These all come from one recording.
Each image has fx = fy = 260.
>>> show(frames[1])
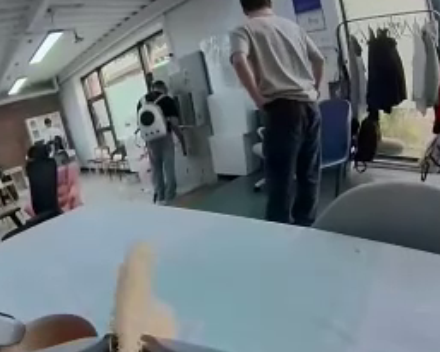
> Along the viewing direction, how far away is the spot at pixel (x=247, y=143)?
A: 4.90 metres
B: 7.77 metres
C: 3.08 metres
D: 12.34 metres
C
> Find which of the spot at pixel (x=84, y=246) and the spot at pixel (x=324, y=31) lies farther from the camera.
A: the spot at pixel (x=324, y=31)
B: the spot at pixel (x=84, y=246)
A
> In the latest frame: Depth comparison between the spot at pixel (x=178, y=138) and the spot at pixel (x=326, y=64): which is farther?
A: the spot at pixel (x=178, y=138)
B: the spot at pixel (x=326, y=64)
A
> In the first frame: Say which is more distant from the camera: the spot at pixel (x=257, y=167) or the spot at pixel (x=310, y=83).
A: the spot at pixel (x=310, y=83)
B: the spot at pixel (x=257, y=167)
B
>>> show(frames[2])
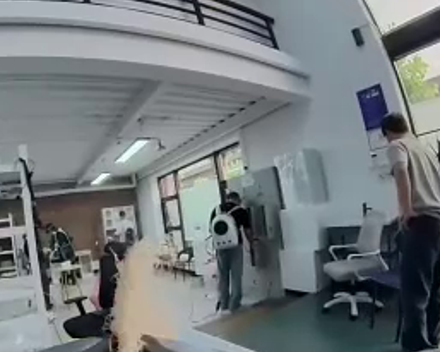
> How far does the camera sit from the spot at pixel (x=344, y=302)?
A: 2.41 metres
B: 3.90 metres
A
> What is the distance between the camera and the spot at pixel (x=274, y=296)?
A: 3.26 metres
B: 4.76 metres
A
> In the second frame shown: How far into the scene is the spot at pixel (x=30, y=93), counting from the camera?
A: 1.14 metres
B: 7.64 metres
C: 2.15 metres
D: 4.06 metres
C
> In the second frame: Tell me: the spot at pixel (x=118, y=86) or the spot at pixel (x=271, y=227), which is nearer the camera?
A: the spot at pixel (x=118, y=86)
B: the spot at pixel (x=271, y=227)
A
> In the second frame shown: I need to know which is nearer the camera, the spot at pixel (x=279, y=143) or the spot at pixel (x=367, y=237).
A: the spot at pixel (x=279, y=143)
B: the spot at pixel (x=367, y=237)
B
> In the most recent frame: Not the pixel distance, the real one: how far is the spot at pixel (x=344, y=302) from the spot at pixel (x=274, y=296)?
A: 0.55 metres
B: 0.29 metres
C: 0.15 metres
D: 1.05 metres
D
